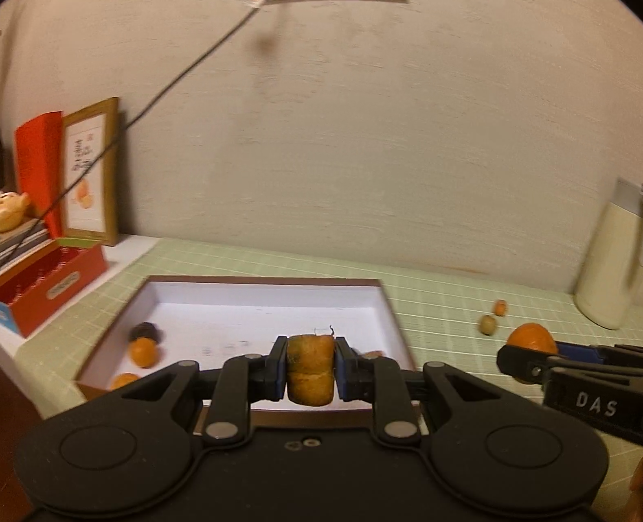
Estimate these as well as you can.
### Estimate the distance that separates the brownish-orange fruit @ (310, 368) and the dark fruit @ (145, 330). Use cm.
It comes to 28.0 centimetres.

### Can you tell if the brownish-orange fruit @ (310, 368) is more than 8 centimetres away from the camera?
yep

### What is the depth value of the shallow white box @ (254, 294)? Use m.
That's 0.397 metres.

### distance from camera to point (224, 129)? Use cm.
The camera is 51.2 centimetres from point (224, 129).

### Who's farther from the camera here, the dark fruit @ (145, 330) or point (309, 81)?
Farther: point (309, 81)

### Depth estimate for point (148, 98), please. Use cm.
50.6 centimetres.

